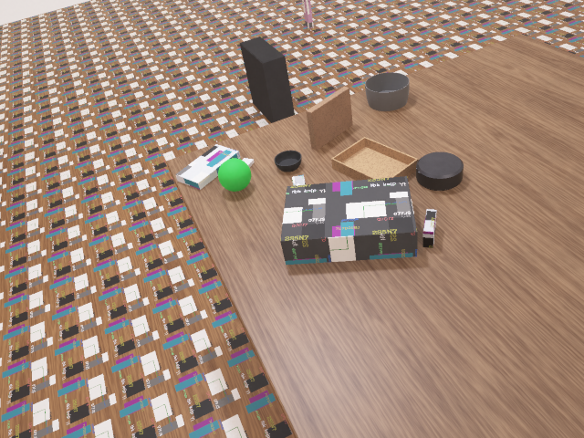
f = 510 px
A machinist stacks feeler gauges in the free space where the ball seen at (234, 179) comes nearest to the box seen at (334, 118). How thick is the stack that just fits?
about 15.9 cm
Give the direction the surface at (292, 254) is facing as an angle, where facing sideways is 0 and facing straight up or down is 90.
about 0°
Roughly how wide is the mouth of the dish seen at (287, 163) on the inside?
about 5.5 cm
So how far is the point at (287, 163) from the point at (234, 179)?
about 14.0 cm
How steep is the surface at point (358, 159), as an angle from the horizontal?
about 1°
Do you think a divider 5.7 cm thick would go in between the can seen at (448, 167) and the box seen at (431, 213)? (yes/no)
yes
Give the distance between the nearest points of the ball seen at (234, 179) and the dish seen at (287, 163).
about 5.8 cm
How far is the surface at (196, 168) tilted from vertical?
about 90°
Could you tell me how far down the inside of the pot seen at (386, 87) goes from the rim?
about 4.4 cm
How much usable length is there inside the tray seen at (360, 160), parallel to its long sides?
about 13.4 cm
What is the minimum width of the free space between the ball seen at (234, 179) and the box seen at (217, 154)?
about 3.9 cm
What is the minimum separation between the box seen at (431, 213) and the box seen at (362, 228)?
about 1.2 cm
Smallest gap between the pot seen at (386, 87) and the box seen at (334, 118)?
about 7.6 cm
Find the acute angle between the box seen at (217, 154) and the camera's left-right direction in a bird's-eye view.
about 53°
